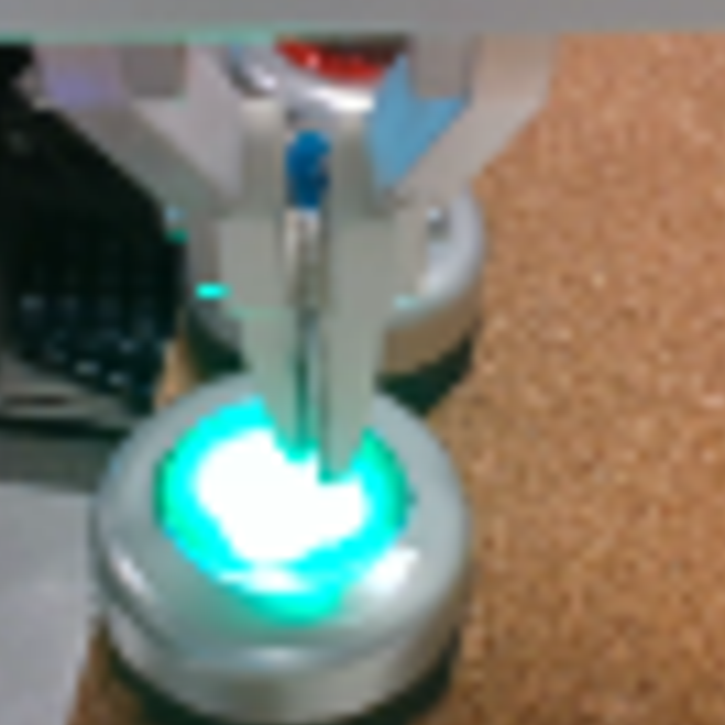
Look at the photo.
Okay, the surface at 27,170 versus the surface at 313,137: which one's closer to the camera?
the surface at 313,137
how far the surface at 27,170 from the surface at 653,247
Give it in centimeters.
roughly 154.4 centimetres
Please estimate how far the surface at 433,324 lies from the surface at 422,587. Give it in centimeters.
roughly 7.2 centimetres
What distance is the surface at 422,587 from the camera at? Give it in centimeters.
roughly 19.4 centimetres
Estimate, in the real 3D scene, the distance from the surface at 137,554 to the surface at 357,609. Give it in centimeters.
roughly 3.8 centimetres
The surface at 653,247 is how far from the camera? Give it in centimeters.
roughly 32.1 centimetres
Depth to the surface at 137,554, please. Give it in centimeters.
roughly 19.3 centimetres
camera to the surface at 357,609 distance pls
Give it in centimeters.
roughly 18.9 centimetres
